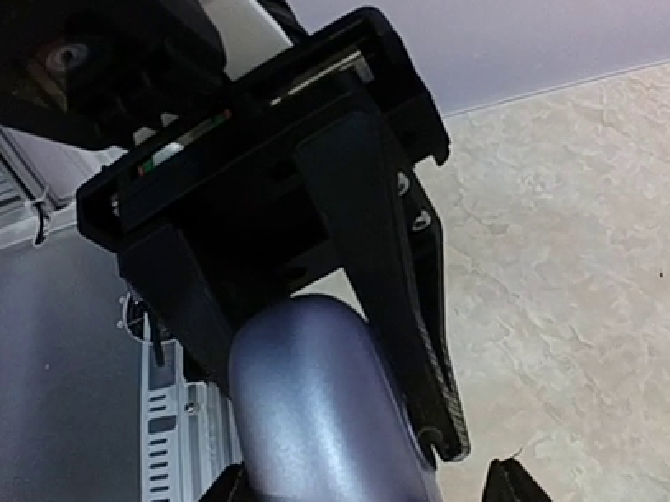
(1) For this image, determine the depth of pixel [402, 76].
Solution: 14.0 cm
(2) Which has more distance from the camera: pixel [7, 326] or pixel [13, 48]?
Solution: pixel [7, 326]
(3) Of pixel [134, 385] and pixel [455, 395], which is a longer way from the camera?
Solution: pixel [134, 385]
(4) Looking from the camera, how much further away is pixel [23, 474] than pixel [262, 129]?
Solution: 33.7 cm
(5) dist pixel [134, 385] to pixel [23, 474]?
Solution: 15.1 cm
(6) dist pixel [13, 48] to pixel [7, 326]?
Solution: 63.9 cm
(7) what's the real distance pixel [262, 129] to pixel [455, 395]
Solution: 7.5 cm
